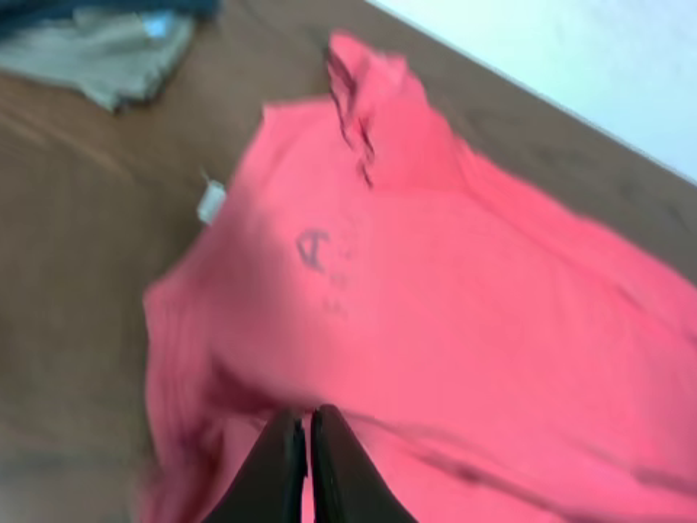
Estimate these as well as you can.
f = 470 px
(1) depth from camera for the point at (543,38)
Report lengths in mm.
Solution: Approx. 556 mm
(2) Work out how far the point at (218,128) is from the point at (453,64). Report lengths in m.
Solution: Approx. 0.321 m
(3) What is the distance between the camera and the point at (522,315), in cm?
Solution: Approx. 45.7 cm
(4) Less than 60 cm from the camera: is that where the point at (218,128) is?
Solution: Yep
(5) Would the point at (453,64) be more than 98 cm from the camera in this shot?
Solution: Nope
